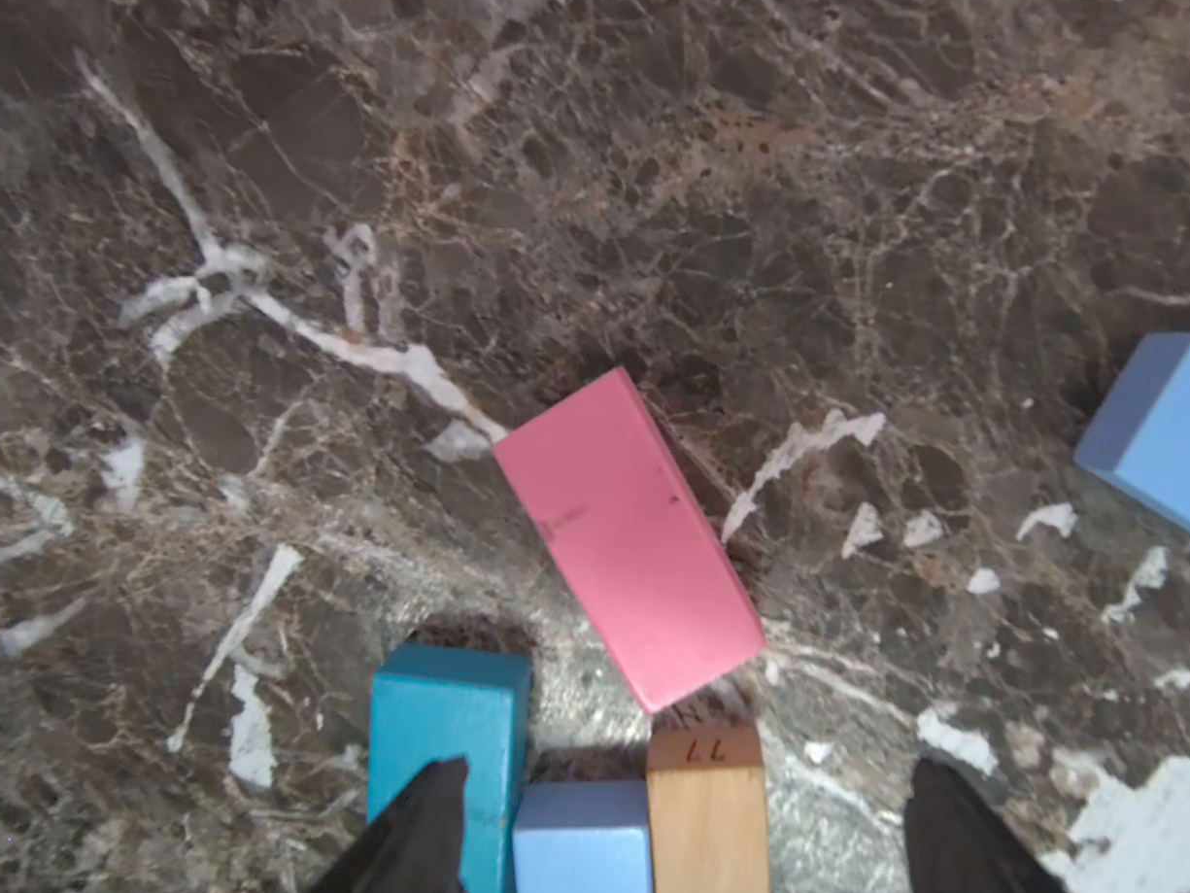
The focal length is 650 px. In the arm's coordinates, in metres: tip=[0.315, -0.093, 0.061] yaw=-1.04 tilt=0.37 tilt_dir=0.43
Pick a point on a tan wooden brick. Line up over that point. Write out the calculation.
Tan wooden brick: at (709, 870)
Going straight down, the gripper lands at: (679, 678)
Offset right in the picture ≈ 0.006 m
Offset up in the picture ≈ -0.041 m
Picture right, in the arm's axes = (cos(yaw), sin(yaw)) = (cos(-1.04), sin(-1.04)) = (0.506, -0.862)
Picture up, in the arm's axes = (-sin(yaw), cos(yaw)) = (0.862, 0.506)
Move = offset right * picture right + offset up * picture up = 0.006 * (0.506, -0.862) + (-0.041) * (0.862, 0.506) = (-0.032, -0.026) m
New position = tip + move = (0.315, -0.093) + (-0.032, -0.026) = (0.283, -0.119) m
Distance to move = sqrt((-0.032)^2 + (-0.026)^2) = 0.041 m
Lined up before the move (within 0.02 m)? 0.041 >= 0.02, so no
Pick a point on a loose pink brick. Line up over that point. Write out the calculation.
Loose pink brick: at (627, 539)
Going straight down, the gripper lands at: (679, 678)
Offset right in the picture ≈ -0.010 m
Offset up in the picture ≈ 0.026 m
Picture right, in the arm's axes = (cos(yaw), sin(yaw)) = (cos(-1.04), sin(-1.04)) = (0.506, -0.862)
Picture up, in the arm's axes = (-sin(yaw), cos(yaw)) = (0.862, 0.506)
Move = offset right * picture right + offset up * picture up = -0.010 * (0.506, -0.862) + 0.026 * (0.862, 0.506) = (0.017, 0.022) m
New position = tip + move = (0.315, -0.093) + (0.017, 0.022) = (0.332, -0.071) m
Distance to move = sqrt(0.017^2 + 0.022^2) = 0.028 m
Lined up before the move (within 0.02 m)? 0.028 >= 0.02, so no
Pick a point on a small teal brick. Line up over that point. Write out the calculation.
Small teal brick: at (447, 718)
Going straight down, the gripper lands at: (679, 678)
Offset right in the picture ≈ -0.047 m
Offset up in the picture ≈ -0.009 m
Picture right, in the arm's axes = (cos(yaw), sin(yaw)) = (cos(-1.04), sin(-1.04)) = (0.506, -0.862)
Picture up, in the arm's axes = (-sin(yaw), cos(yaw)) = (0.862, 0.506)
Move = offset right * picture right + offset up * picture up = -0.047 * (0.506, -0.862) + (-0.009) * (0.862, 0.506) = (-0.032, 0.036) m
New position = tip + move = (0.315, -0.093) + (-0.032, 0.036) = (0.283, -0.057) m
Distance to move = sqrt((-0.032)^2 + 0.036^2) = 0.048 m
Lined up before the move (within 0.02 m)? 0.048 >= 0.02, so no
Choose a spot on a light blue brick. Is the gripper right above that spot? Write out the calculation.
Light blue brick: at (580, 888)
Going straight down, the gripper lands at: (679, 678)
Offset right in the picture ≈ -0.021 m
Offset up in the picture ≈ -0.046 m
Picture right, in the arm's axes = (cos(yaw), sin(yaw)) = (cos(-1.04), sin(-1.04)) = (0.506, -0.862)
Picture up, in the arm's axes = (-sin(yaw), cos(yaw)) = (0.862, 0.506)
Move = offset right * picture right + offset up * picture up = -0.021 * (0.506, -0.862) + (-0.046) * (0.862, 0.506) = (-0.050, -0.005) m
New position = tip + move = (0.315, -0.093) + (-0.050, -0.005) = (0.265, -0.098) m
Distance to move = sqrt((-0.050)^2 + (-0.005)^2) = 0.050 m
Lined up (within 0.02 m)? 0.050 >= 0.02, so no
